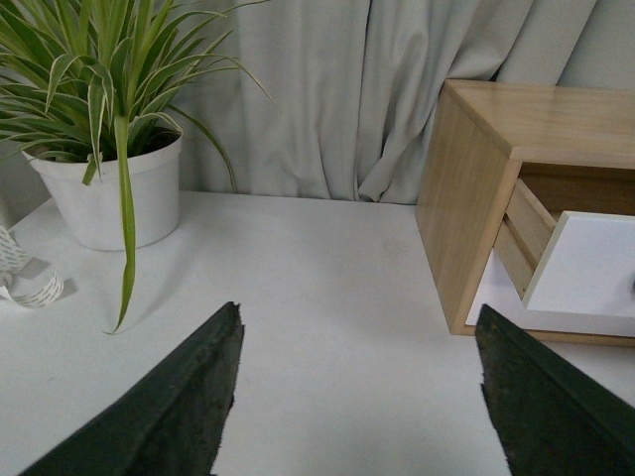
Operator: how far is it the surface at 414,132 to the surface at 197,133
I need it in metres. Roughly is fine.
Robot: 0.33
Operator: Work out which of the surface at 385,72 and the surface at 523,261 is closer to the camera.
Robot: surface at 523,261
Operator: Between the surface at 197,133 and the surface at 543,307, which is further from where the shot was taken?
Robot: surface at 197,133
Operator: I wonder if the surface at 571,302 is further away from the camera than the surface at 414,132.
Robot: no
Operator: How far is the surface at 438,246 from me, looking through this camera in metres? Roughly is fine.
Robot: 0.49
